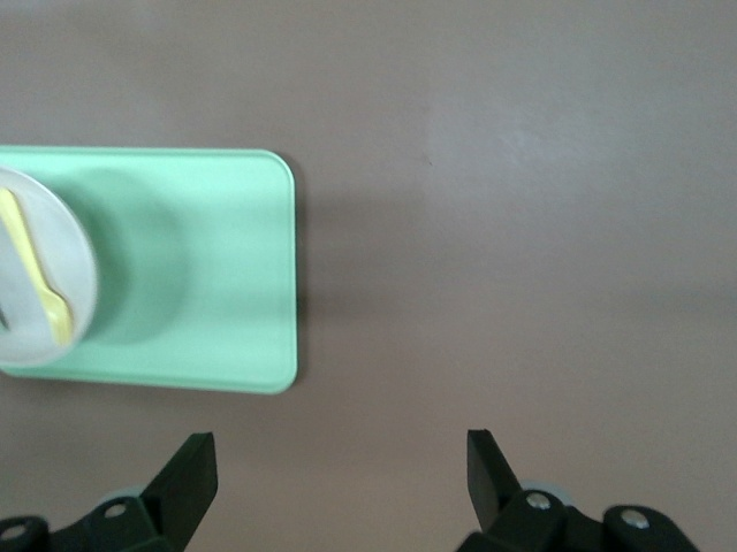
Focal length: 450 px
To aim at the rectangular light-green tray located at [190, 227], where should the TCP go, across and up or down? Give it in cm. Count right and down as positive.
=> [-18.1, -7.7]
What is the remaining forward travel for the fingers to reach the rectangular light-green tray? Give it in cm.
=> 32.9
